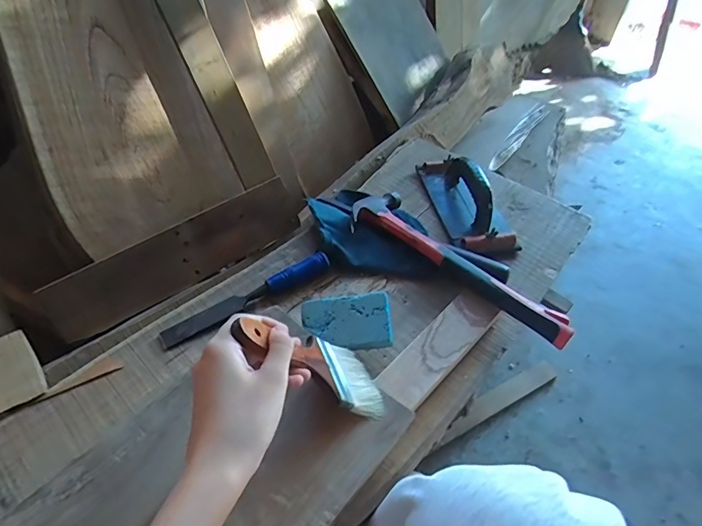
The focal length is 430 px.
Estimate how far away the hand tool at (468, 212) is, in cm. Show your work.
Opposite edges: (447, 156), (497, 255)
Real size parallel to the image plane ≈ 17.3 cm
Size in pixels = √((497 − 447)² + (255 − 156)²) = 111 px
Distance from the camera = focal length × real size / size in pixels = 430 × 17.3 / 111 = 67.0 cm
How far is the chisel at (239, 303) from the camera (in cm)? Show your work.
Opposite edges: (161, 344), (328, 259)
Real size parallel to the image plane ≈ 23.1 cm
Size in pixels = √((328 − 161)² + (344 − 259)²) = 187 px
Distance from the camera = focal length × real size / size in pixels = 430 × 23.1 / 187 = 53.1 cm
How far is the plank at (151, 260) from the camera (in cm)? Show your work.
Opposite edges: (48, 322), (291, 201)
Real size parallel to the image plane ≈ 37.8 cm
Size in pixels = √((291 − 48)² + (322 − 201)²) = 271 px
Distance from the camera = focal length × real size / size in pixels = 430 × 37.8 / 271 = 60.0 cm
